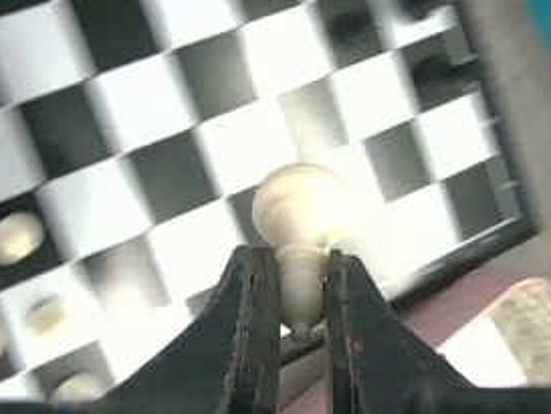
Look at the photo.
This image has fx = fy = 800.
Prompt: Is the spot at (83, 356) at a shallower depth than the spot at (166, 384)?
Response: Nope.

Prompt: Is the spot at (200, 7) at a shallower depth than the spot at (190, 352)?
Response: Nope.

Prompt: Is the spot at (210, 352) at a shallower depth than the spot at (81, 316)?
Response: Yep.

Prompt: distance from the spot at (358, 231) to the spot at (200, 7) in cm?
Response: 11.6 centimetres or so.

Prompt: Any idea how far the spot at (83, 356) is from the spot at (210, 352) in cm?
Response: Estimated: 23.3 centimetres.

